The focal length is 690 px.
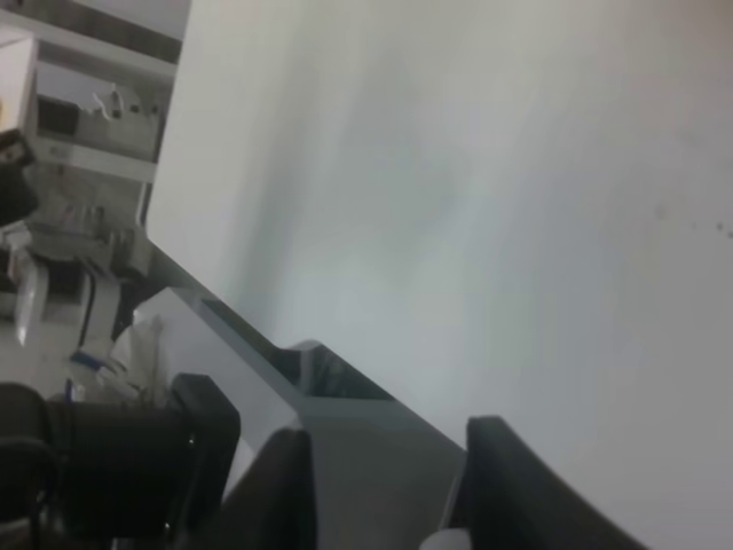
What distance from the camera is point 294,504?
0.091 meters

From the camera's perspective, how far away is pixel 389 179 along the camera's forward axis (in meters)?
0.420

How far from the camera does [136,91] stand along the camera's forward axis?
2672 millimetres

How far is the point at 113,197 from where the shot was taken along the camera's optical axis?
111.81 inches

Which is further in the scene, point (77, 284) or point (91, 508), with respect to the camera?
point (77, 284)

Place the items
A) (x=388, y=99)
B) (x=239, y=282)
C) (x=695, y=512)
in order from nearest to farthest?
(x=695, y=512)
(x=388, y=99)
(x=239, y=282)

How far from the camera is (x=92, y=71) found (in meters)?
2.487

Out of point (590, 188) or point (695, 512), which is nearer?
point (695, 512)

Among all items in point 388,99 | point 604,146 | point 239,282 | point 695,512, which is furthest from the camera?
point 239,282

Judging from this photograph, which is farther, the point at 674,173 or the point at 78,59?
the point at 78,59

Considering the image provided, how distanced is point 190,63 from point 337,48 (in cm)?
33.3

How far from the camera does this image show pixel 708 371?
0.797 ft

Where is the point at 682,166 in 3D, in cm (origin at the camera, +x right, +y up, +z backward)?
(12.1, 4.3, -26.4)

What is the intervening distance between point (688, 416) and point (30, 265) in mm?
2512

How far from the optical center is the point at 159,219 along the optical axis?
0.776m

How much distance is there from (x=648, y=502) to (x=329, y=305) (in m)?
0.244

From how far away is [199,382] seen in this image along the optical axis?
1.838ft

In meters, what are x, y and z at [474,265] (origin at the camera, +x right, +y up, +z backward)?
(0.055, 0.007, -0.346)

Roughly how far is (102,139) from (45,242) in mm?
456

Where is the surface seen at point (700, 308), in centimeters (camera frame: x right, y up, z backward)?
(12.0, -1.0, -24.9)

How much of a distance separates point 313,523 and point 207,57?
704 mm

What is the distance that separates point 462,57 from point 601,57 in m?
0.097

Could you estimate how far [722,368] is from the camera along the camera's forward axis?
0.239 meters
